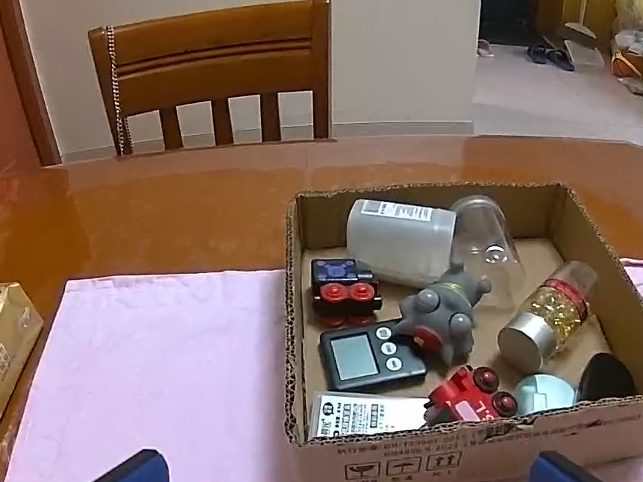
Which way does the cardboard box @ 440,457 travel if it's shoved inward, toward the photo's middle, left or right?
Left.

Does hugging the left side of the frame give more or less clearance from the cardboard box @ 440,457 than hugging the right side?
More.

Compared with the right side of the image, does the left side show more or less of the pink cloth @ 175,365?
More.

